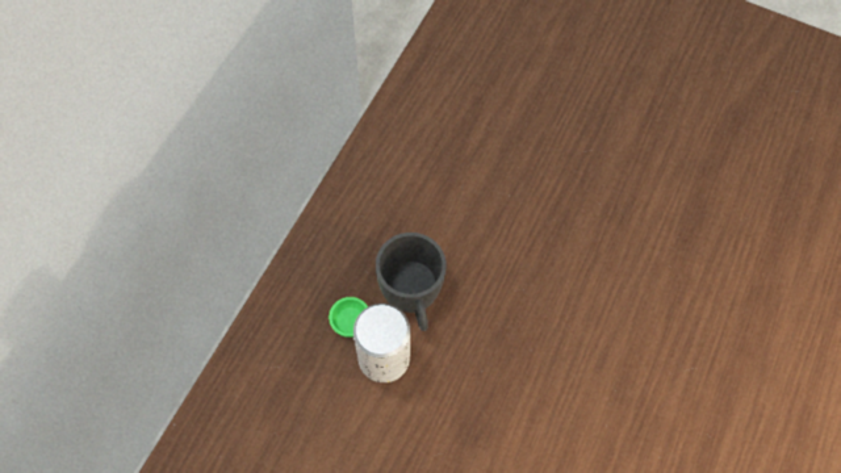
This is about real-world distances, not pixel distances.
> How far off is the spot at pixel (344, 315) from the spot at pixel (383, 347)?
15.3 cm
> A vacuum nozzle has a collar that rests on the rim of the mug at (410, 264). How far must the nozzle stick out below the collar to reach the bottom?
7.2 cm
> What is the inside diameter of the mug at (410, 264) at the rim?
8.0 cm
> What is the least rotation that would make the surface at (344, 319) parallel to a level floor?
2°
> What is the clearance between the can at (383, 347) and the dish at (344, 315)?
0.8 cm
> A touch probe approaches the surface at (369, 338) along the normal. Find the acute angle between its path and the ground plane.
90°
